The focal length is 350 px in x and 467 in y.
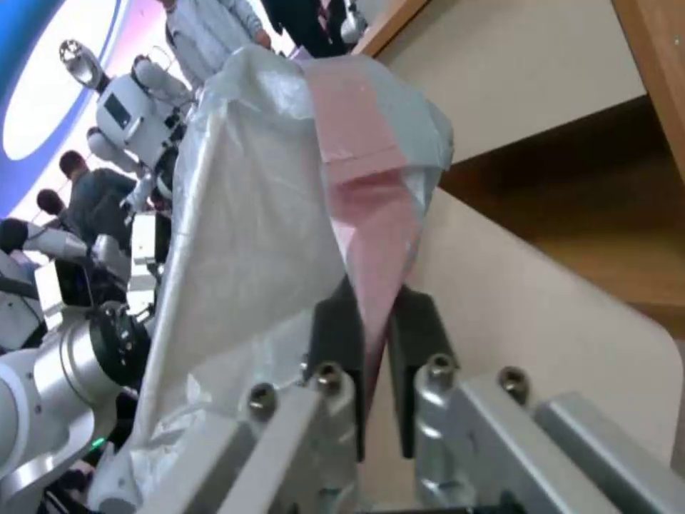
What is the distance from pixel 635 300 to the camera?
422mm
